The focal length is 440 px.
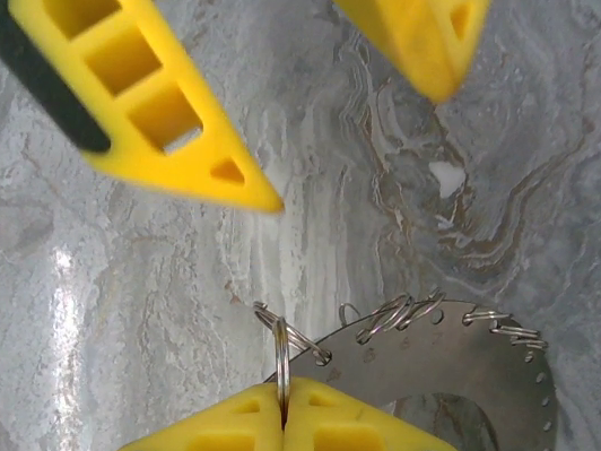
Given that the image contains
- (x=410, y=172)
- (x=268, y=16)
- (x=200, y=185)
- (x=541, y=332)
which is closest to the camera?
(x=200, y=185)

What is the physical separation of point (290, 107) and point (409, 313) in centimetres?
17.1

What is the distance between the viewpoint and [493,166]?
0.24m

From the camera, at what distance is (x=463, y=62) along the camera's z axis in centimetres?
9.4

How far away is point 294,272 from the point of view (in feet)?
0.69

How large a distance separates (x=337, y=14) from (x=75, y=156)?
18.2 centimetres

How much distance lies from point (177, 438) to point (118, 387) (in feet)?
0.45

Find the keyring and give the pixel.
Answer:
(402, 323)

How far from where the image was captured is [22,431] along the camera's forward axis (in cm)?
17.5

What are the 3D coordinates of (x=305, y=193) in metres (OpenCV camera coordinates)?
(0.002, -0.016, 0.229)

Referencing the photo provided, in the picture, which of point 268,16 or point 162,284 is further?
point 268,16

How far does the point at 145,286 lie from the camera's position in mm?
204

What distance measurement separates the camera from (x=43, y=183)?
22.4 cm

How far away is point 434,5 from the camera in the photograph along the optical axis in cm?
8.8

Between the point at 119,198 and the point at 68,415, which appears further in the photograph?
the point at 119,198

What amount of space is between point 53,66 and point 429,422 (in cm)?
18.5

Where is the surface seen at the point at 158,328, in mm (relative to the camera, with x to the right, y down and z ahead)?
(-64, 47, 196)

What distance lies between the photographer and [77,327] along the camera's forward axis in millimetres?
194
